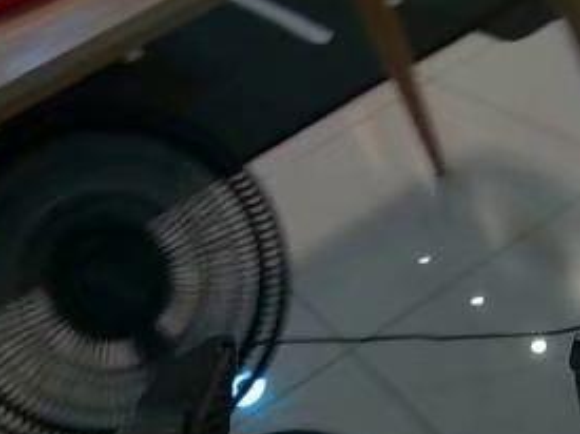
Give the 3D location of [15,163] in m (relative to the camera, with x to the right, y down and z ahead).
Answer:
(-0.246, -0.048, 0.778)

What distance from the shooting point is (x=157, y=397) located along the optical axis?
9.8 centimetres

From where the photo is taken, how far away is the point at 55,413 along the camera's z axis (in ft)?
2.584

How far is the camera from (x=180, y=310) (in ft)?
2.680

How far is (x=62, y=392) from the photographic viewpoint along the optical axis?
79.8cm

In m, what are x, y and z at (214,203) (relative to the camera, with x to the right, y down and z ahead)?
(-0.071, -0.013, 0.809)

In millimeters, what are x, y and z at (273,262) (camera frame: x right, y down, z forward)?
(-15, 43, 813)

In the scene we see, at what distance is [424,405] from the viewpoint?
3.638ft

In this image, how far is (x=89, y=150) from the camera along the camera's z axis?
79.0 centimetres

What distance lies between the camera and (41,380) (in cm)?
79.5

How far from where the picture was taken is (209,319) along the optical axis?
2.689 feet

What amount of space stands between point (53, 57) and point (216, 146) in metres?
0.261

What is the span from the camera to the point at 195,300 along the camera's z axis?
0.818 meters

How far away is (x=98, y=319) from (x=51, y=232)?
9.1 cm
